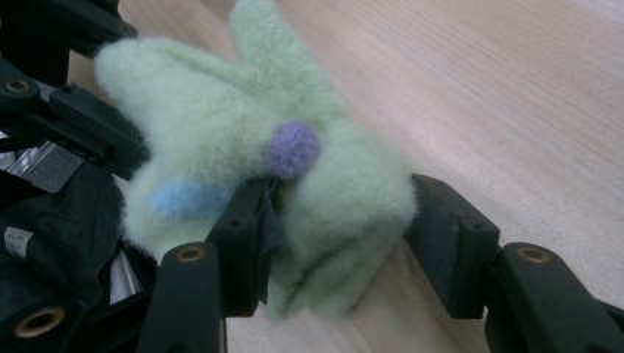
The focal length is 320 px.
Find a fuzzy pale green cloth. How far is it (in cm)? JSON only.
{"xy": [209, 106], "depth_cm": 9.8}
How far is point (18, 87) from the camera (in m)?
0.102
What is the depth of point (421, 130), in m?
0.122
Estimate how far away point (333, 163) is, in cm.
8.9
